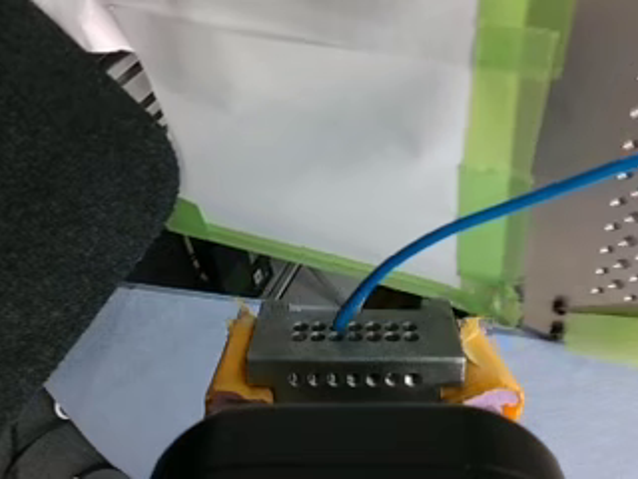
[request] Is the green tape at x=505, y=150 more distant from the camera than 30 inches? (Y/N)
[reply] N
[request] Would you say pixel x=104, y=116 lies more than 44 inches from where the camera is? (Y/N)
[reply] N
[request] Which one is more distant from the lens: pixel x=325, y=298 or pixel x=288, y=254?
[reply] Pixel x=325, y=298
[request] Checking: how far is pixel x=483, y=76 from my camera right now? Don't use digits.
[reply] Twelve inches
[request] How far apart, point to point, are pixel x=16, y=254 and the green tape at x=505, y=150? Don't use digits.
[reply] Thirteen inches
[request] is pixel x=16, y=254 closer than 10 inches to the camera
(Y/N)
[reply] N
[request] What's the distance to pixel x=66, y=324 from the camera position? Don't use digits.
[reply] Seventeen inches
[request] What depth would a depth sensor at the camera report for pixel x=278, y=42? Don't use digits.
[reply] Fifteen inches
